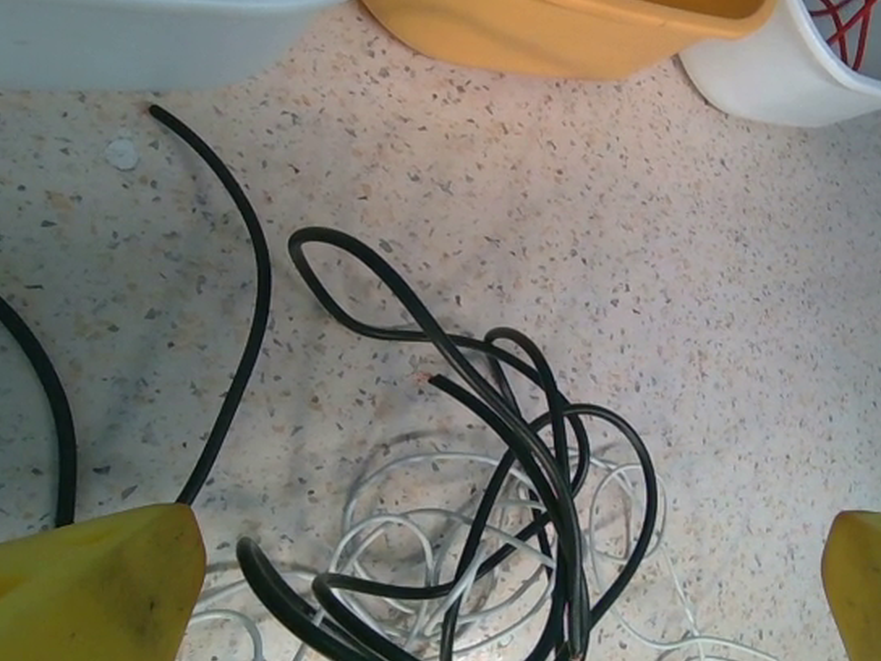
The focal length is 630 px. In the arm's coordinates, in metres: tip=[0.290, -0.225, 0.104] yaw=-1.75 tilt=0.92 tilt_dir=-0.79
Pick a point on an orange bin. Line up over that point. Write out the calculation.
Orange bin: pixel (596, 2)
Going straight down, the gripper lands at: (300, 508)
Gap right in the image: about 0.044 m
Gap up in the image: about 0.131 m
Image right, in the arm's axes = (cos(yaw), sin(yaw)) = (cos(-1.75), sin(-1.75)) = (-0.178, -0.984)
Image up, in the arm's axes = (-sin(yaw), cos(yaw)) = (0.984, -0.178)
Move = gap right * image right + gap up * image up = 0.044 * (-0.178, -0.984) + 0.131 * (0.984, -0.178) = (0.121, -0.067) m
Target = tip + move = (0.290, -0.225) + (0.121, -0.067) = (0.411, -0.292) m
Length of the move = sqrt(0.121^2 + (-0.067)^2) = 0.138 m
Lined up to begin with (within 0.02 m)? 0.138 >= 0.02, so no
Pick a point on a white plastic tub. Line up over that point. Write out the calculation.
White plastic tub: pixel (107, 7)
Going straight down, the gripper lands at: (300, 508)
Gap right in the image: about -0.060 m
Gap up in the image: about 0.082 m
Image right, in the arm's axes = (cos(yaw), sin(yaw)) = (cos(-1.75), sin(-1.75)) = (-0.178, -0.984)
Image up, in the arm's axes = (-sin(yaw), cos(yaw)) = (0.984, -0.178)
Move = gap right * image right + gap up * image up = -0.060 * (-0.178, -0.984) + 0.082 * (0.984, -0.178) = (0.091, 0.044) m
Target = tip + move = (0.290, -0.225) + (0.091, 0.044) = (0.381, -0.181) m
Length of the move = sqrt(0.091^2 + 0.044^2) = 0.101 m
Lined up to begin with (within 0.02 m)? 0.101 >= 0.02, so no
